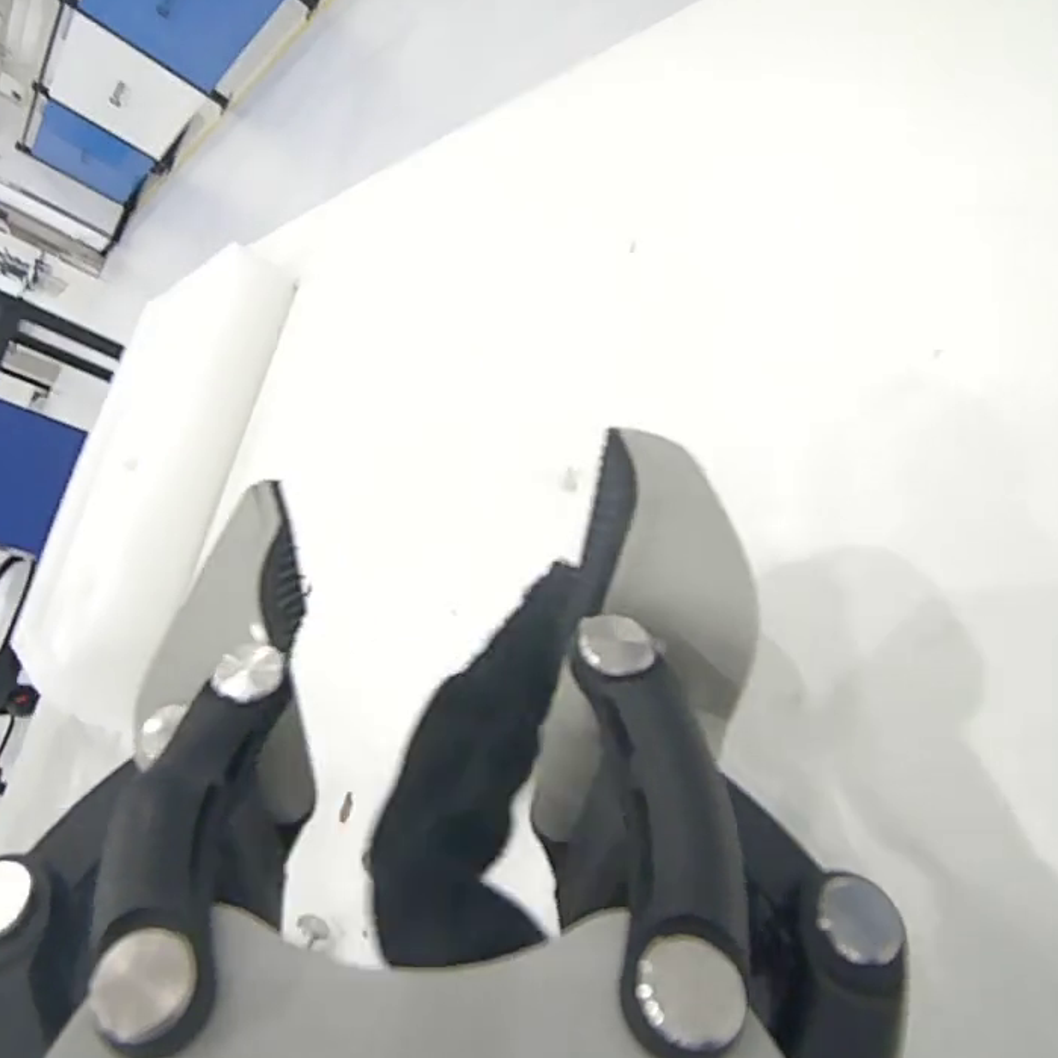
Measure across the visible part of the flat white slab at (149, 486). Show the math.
Actual size ≈ 29.3 cm
Edge pixels: (61, 711), (243, 247)
Size in the image = √((243 - 61)² + (711 - 247)²) = 498 px
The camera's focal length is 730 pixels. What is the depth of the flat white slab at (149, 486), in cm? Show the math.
Distance = focal length × actual size / size in the image = 730 × 29.3 / 498 = 42.9 cm
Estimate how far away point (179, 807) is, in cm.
7.1
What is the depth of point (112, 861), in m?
0.07
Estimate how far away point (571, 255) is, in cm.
26.1
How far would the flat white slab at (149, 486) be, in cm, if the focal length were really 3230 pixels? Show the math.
Distance = focal length × actual size / size in the image = 3230 × 29.3 / 498 = 190.0 cm
